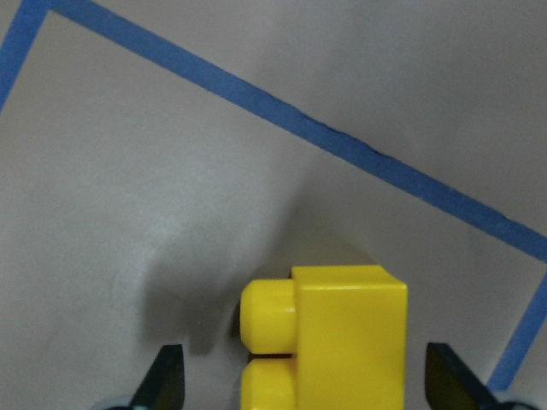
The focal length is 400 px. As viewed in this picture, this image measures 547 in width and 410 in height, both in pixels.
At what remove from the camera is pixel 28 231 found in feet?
0.512

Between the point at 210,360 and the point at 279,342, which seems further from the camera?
the point at 210,360

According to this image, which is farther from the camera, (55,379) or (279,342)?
(55,379)

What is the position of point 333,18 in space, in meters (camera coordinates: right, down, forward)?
(0.023, -0.075, 0.159)

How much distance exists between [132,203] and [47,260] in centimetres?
4.1

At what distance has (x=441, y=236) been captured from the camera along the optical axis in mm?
169

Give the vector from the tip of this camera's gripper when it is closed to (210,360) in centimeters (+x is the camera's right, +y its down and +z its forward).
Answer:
(-4.0, 0.7, 0.5)

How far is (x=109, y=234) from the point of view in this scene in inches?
6.26

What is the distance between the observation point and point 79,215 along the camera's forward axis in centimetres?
15.7

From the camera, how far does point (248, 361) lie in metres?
0.167

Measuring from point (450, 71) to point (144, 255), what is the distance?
5.81 inches

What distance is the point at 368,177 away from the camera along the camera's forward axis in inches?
6.51

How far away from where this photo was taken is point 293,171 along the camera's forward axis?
162 mm

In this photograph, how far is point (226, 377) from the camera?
0.546 feet

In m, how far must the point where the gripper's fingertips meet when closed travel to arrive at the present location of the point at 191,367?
0.049

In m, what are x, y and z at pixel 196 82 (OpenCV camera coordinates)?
(-0.032, -0.049, 0.158)

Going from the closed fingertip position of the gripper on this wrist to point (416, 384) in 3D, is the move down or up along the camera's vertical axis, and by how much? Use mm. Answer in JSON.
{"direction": "down", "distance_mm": 21}

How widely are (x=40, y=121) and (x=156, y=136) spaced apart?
4.5 cm

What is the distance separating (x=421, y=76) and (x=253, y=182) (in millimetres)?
82

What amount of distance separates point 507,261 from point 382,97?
90 mm

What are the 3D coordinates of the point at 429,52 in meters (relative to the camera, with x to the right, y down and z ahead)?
(0.063, -0.063, 0.163)

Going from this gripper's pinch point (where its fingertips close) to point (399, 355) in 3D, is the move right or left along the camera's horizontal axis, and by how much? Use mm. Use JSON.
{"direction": "right", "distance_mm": 30}

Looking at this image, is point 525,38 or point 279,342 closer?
point 279,342

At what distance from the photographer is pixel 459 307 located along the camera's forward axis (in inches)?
6.76

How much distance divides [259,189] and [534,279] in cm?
12.8
